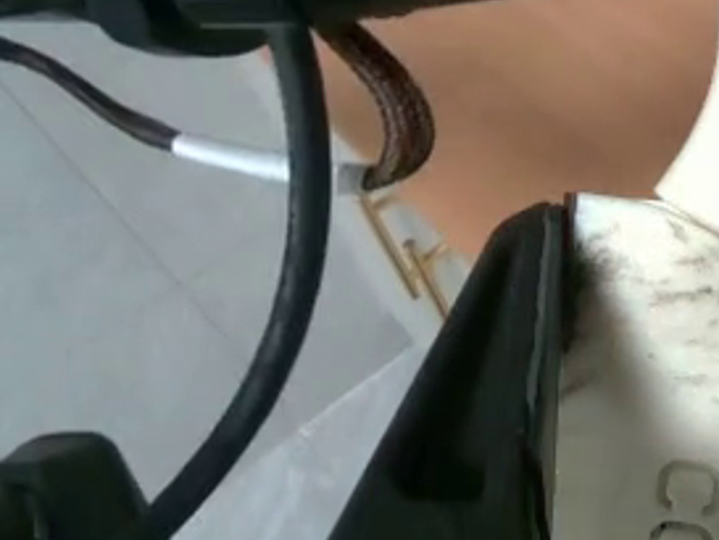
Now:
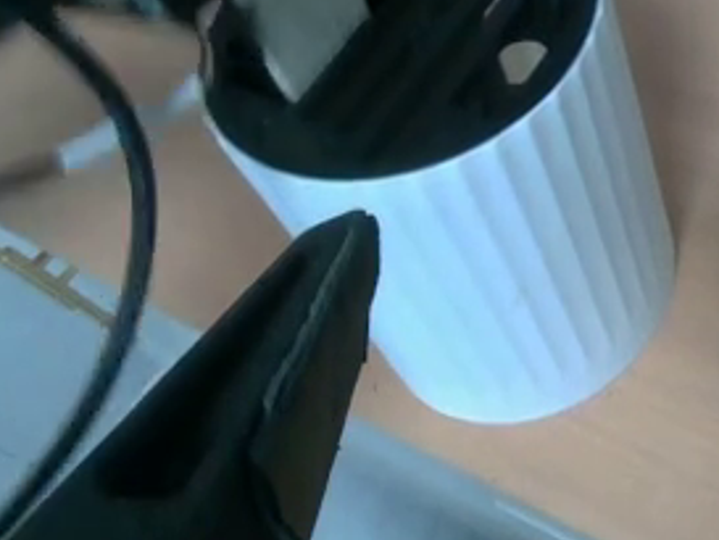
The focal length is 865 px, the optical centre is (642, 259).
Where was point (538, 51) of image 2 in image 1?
out of view
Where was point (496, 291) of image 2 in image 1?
out of view
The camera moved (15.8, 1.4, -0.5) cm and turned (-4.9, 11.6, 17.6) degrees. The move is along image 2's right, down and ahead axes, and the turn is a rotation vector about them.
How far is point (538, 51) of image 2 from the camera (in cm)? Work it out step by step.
Match in image 1: out of view, so can't triangulate
Depth ≈ 29.2 cm
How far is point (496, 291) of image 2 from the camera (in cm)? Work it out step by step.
Match in image 1: out of view, so can't triangulate
Depth ≈ 32.5 cm
